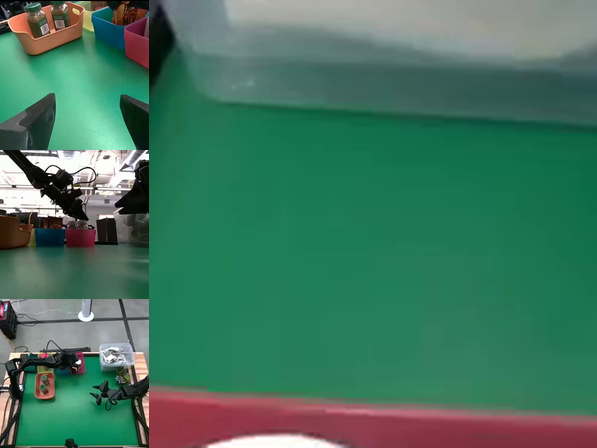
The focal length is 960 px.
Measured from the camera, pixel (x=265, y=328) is twenty-six centimetres away.
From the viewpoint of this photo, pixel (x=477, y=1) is twenty-seven centimetres away.
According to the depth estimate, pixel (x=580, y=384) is twenty-four centimetres from the camera.
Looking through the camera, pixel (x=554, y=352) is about twenty-five centimetres away.
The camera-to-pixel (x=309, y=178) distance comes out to thirty centimetres.
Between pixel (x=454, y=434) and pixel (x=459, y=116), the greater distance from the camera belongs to pixel (x=459, y=116).
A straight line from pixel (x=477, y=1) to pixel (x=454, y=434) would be fourteen centimetres long.
